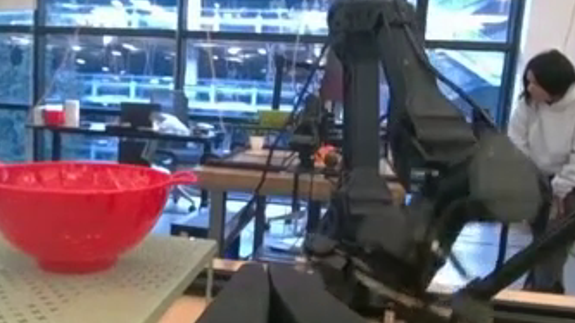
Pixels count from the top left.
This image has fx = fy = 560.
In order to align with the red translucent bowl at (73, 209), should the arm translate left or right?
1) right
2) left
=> 2)
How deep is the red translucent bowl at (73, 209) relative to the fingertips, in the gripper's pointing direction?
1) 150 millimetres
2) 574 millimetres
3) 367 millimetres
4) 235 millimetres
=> 4)
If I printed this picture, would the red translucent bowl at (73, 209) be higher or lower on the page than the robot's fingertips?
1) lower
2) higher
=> 2)
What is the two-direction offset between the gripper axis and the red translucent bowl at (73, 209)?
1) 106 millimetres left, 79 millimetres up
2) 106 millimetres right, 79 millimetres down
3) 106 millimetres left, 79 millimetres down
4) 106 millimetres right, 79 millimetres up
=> 3)
